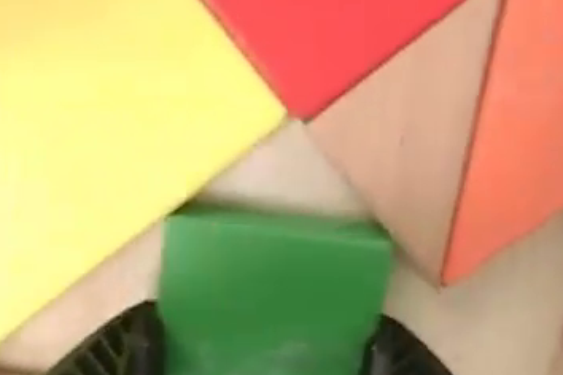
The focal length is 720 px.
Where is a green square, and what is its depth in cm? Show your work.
Location: (263, 309)
Endpoints: (157, 304), (372, 330)
Apparent span = √((372 - 157)² + (330 - 304)²) = 217 px
True span ≈ 3.9 cm
Distance from the camera = focal length · true span / apparent span = 720 · 3.9 / 217 = 12.9 cm
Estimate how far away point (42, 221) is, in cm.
13.3
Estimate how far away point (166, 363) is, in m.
0.130
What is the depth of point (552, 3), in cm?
11.2
